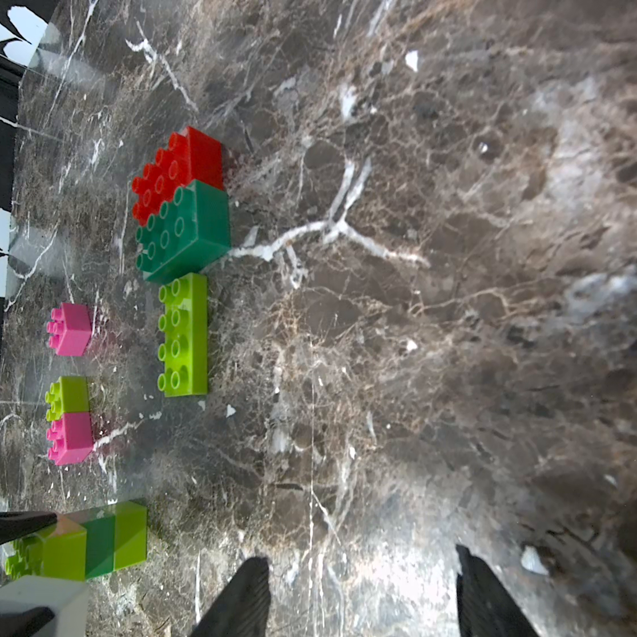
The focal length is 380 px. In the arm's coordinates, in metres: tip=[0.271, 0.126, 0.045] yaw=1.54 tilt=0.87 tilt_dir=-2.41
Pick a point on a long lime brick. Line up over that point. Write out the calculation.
Long lime brick: at (182, 353)
Spot straight below the gripper: (433, 533)
Gap right in the picture ≈ -0.146 m
Gap up in the picture ≈ 0.063 m
Picture right, in the arm's axes = (cos(yaw), sin(yaw)) = (cos(1.54), sin(1.54)) = (0.031, 1.000)
Picture up, in the arm's axes = (-sin(yaw), cos(yaw)) = (-1.000, 0.031)
Move = gap right · picture right + gap up · picture up = -0.146 · (0.031, 1.000) + 0.063 · (-1.000, 0.031) = (-0.068, -0.144) m
Target = tip + move = (0.271, 0.126) + (-0.068, -0.144) = (0.203, -0.018) m
Length of the move = √((-0.068)² + (-0.144)²) = 0.159 m
Lined up before moving (within 0.02 m)? 0.159 ≥ 0.02, so no
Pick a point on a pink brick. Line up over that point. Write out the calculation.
Pink brick: at (68, 326)
Spot straight below the gripper: (433, 533)
Gap right in the picture ≈ -0.334 m
Gap up in the picture ≈ 0.096 m
Picture right, in the arm's axes = (cos(yaw), sin(yaw)) = (cos(1.54), sin(1.54)) = (0.031, 1.000)
Picture up, in the arm's axes = (-sin(yaw), cos(yaw)) = (-1.000, 0.031)
Move = gap right · picture right + gap up · picture up = -0.334 · (0.031, 1.000) + 0.096 · (-1.000, 0.031) = (-0.106, -0.331) m
Target = tip + move = (0.271, 0.126) + (-0.106, -0.331) = (0.165, -0.205) m
Length of the move = √((-0.106)² + (-0.331)²) = 0.348 m
Lined up before moving (within 0.02 m)? 0.348 ≥ 0.02, so no
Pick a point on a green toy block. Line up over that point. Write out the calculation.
Green toy block: at (182, 238)
Spot straight below the gripper: (433, 533)
Gap right in the picture ≈ -0.131 m
Gap up in the picture ≈ 0.117 m
Picture right, in the arm's axes = (cos(yaw), sin(yaw)) = (cos(1.54), sin(1.54)) = (0.031, 1.000)
Picture up, in the arm's axes = (-sin(yaw), cos(yaw)) = (-1.000, 0.031)
Move = gap right · picture right + gap up · picture up = -0.131 · (0.031, 1.000) + 0.117 · (-1.000, 0.031) = (-0.121, -0.127) m
Target = tip + move = (0.271, 0.126) + (-0.121, -0.127) = (0.150, -0.001) m
Length of the move = √((-0.121)² + (-0.127)²) = 0.175 m
Lined up before moving (within 0.02 m)? 0.175 ≥ 0.02, so no
